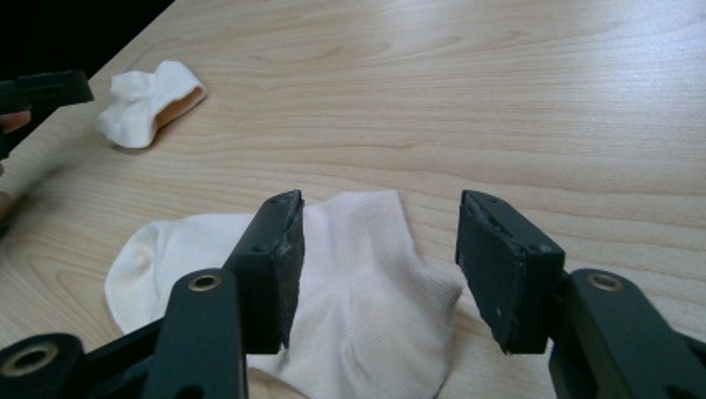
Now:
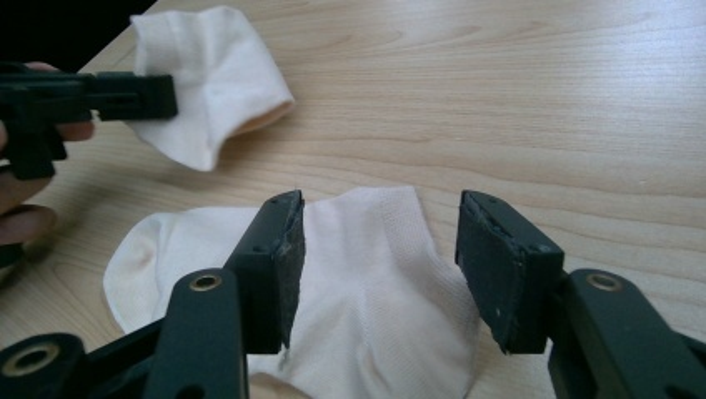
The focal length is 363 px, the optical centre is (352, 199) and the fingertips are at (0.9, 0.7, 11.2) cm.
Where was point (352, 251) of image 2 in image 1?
[337, 253]
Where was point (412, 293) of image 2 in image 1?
[392, 291]
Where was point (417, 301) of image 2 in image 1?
[397, 298]
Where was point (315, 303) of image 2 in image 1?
[303, 302]
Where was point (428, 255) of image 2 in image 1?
[407, 254]
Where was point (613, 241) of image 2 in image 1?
[581, 238]
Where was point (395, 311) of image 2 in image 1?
[377, 308]
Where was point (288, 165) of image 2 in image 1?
[280, 173]
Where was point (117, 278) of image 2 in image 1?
[118, 284]
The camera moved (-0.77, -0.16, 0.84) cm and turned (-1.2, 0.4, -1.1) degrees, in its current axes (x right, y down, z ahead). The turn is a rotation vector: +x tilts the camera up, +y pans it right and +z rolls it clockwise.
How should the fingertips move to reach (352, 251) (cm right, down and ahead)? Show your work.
In image 1: (337, 253)
Lens distortion: small
Without the rotation = (337, 253) rotated by (1.2, -0.4, 1.1) degrees = (334, 245)
Parallax in x = 334 − 352 = -18 px
Pixels from centre = 334 − 352 = -18 px
Depth = (focal length × move right − pixels from centre × move ahead) / parallax = (363 × (-0.77) − (-18) × 0.84) / (-18) = (-279.51 − (-15.12)) / (-18) = -264.39 / (-18) = 14.7 cm
Right of the camera = (x − centre x) × depth / focal length = (352 − 352) × 14.7 / 363 = 0.0 cm
Down from the camera = (y − centre y) × depth / focal length = (251 − 199) × 14.7 / 363 = 2.1 cm
Offset = (right, down, depth) − fingertips = (0.0, 2.1, 14.7) − (0.9, 0.7, 11.2) = (-0.9, 1.4, 3.5) cm
Would the fingertips close on that exact spot? no
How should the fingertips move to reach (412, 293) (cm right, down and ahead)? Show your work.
In image 1: (392, 291)
Lens distortion: small
Without the rotation = (392, 291) rotated by (1.2, -0.4, 1.1) degrees = (388, 284)
Parallax in x = 388 − 412 = -24 px
Pixels from centre = 388 − 352 = 36 px
Depth = (focal length × move right − pixels from centre × move ahead) / parallax = (363 × (-0.77) − 36 × 0.84) / (-24) = (-279.51 − 30.24) / (-24) = -309.75 / (-24) = 12.9 cm
Right of the camera = (x − centre x) × depth / focal length = (412 − 352) × 12.9 / 363 = 2.1 cm
Down from the camera = (y − centre y) × depth / focal length = (293 − 199) × 12.9 / 363 = 3.3 cm
Offset = (right, down, depth) − fingertips = (2.1, 3.3, 12.9) − (0.9, 0.7, 11.2) = (1.2, 2.6, 1.7) cm
Would the fingertips close on that exact spot? no
